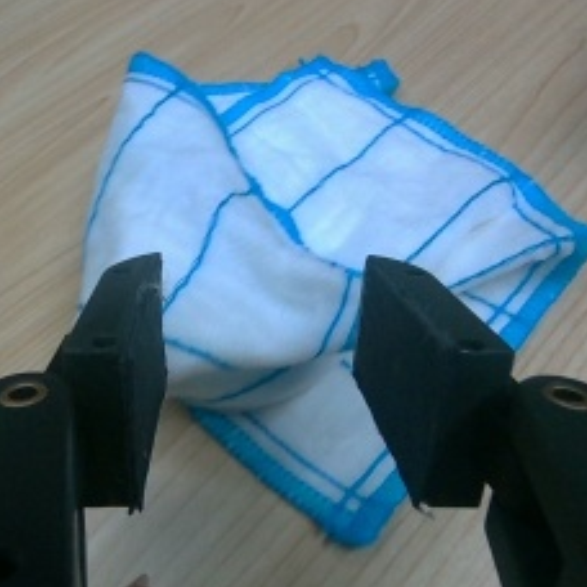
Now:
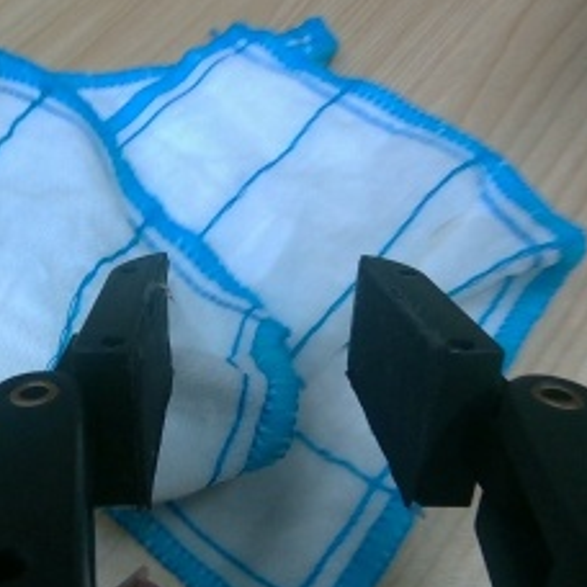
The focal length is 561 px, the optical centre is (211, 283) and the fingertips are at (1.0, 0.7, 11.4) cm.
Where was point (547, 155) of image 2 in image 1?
[566, 182]
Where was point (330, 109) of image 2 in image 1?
[394, 129]
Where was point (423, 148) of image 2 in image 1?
[468, 164]
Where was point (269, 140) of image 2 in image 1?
[344, 147]
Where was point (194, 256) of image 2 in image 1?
[285, 225]
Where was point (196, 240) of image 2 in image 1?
[286, 214]
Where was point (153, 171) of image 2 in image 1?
[253, 158]
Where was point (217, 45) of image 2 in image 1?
[304, 70]
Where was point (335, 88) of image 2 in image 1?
[398, 114]
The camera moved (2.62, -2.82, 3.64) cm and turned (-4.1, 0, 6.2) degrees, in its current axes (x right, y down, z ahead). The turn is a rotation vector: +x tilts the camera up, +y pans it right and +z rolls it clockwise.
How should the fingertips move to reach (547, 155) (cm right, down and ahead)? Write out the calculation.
In image 1: (566, 182)
Lens distortion: small
Without the rotation = (566, 182) rotated by (4.1, 0, -6.2) degrees = (557, 101)
Parallax in y = 101 - 155 = -54 px
Pixels from centre = 101 - 283 = -182 px
Depth = (focal length · move down - pixels from centre · move ahead) / parallax = (561 · (-2.82) - (-182) · 3.64) / (-54) = (-1582.02 - (-662.48)) / (-54) = -919.54 / (-54) = 17.0 cm
Right of the camera = (x - centre x) · depth / focal length = (547 - 211) · 17.0 / 561 = 10.2 cm
Down from the camera = (y - centre y) · depth / focal length = (155 - 283) · 17.0 / 561 = -3.9 cm
From the fingertips = (right, down, depth) - fingertips = (10.2, -3.9, 17.0) - (1.0, 0.7, 11.4) = (9.2, -4.6, 5.6) cm
Is that point where the fingertips would close? no
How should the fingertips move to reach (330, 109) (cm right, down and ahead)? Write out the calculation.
In image 1: (394, 129)
Lens distortion: small
Without the rotation = (394, 129) rotated by (4.1, 0, -6.2) degrees = (378, 65)
Parallax in x = 378 - 330 = 48 px
Pixels from centre = 378 - 211 = 167 px
Depth = (focal length · move right - pixels from centre · move ahead) / parallax = (561 · 2.62 - 167 · 3.64) / 48 = (1469.82 - 607.88) / 48 = 861.94 / 48 = 18.0 cm
Right of the camera = (x - centre x) · depth / focal length = (330 - 211) · 18.0 / 561 = 3.8 cm
Down from the camera = (y - centre y) · depth / focal length = (109 - 283) · 18.0 / 561 = -5.6 cm
From the fingertips = (right, down, depth) - fingertips = (3.8, -5.6, 18.0) - (1.0, 0.7, 11.4) = (2.8, -6.3, 6.6) cm
Is that point where the fingertips would close? no
